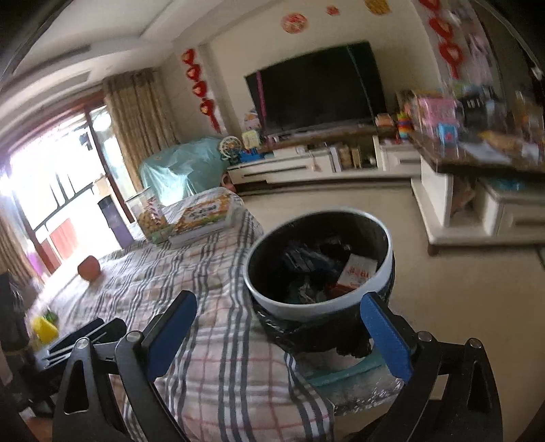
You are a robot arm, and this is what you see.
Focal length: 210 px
### i need the depth for the point at column 380, row 93
Report lengths in cm. Round it.
121

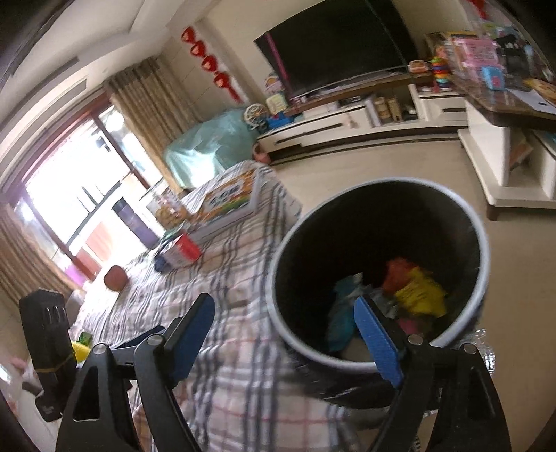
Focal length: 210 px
### i need the depth for the point at column 255, row 344
Report lengths in cm. Round it.
19

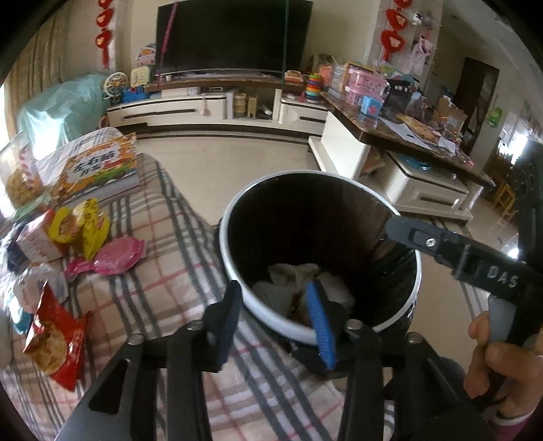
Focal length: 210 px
### i need the depth for the point at column 175, row 69
Report lengths in cm. Round it.
117

